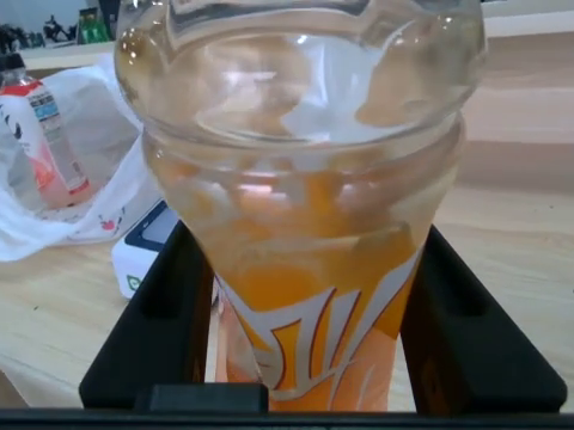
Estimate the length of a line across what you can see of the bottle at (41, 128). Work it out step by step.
Physical size ~ 6.1 cm
Edges: (18, 140), (61, 119)
Size in the image = sqrt((61 - 18)**2 + (140 - 119)**2) = 48 px
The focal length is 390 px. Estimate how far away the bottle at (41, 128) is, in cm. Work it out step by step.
Distance = focal length * physical size / size in the image = 390 * 6.1 / 48 = 49.6 cm
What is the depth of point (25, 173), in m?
0.574
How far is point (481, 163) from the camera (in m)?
0.496
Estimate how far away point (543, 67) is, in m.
0.466
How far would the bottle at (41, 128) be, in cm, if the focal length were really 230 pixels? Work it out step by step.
Distance = focal length * physical size / size in the image = 230 * 6.1 / 48 = 29.2 cm
